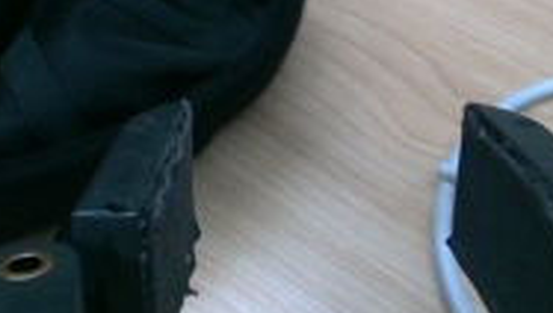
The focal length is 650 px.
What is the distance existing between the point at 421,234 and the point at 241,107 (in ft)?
0.220

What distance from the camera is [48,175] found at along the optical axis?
17.0cm

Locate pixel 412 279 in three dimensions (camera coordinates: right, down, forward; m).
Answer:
(0.039, 0.035, 0.189)

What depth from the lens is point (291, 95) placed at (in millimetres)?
230

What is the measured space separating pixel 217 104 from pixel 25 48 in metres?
0.072

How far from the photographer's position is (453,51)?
0.238 m

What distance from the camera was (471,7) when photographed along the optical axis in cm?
25.1

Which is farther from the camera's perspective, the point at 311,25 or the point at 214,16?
the point at 311,25

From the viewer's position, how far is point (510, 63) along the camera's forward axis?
23.3 centimetres

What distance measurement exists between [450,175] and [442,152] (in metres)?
0.014

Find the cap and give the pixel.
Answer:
(28,10)

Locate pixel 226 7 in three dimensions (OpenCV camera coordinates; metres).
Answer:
(-0.019, -0.055, 0.234)

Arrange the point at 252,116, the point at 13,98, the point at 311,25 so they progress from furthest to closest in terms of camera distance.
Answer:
the point at 311,25, the point at 252,116, the point at 13,98

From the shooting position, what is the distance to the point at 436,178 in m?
0.208

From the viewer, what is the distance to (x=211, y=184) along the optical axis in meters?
0.212

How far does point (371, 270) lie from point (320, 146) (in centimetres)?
4.7

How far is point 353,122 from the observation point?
0.222 metres
